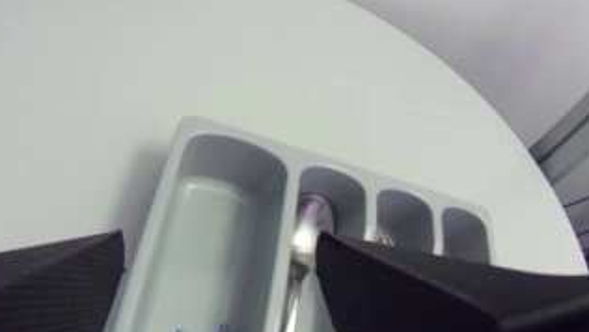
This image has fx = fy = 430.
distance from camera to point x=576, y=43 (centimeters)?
67.1 centimeters.
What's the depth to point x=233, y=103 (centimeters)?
40.0 centimeters.
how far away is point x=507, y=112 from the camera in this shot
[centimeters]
83.0 centimeters.
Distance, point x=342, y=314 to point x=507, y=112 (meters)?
0.870 meters.
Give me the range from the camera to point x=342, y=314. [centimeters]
10.0 centimeters.
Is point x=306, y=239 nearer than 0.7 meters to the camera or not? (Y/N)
Y.
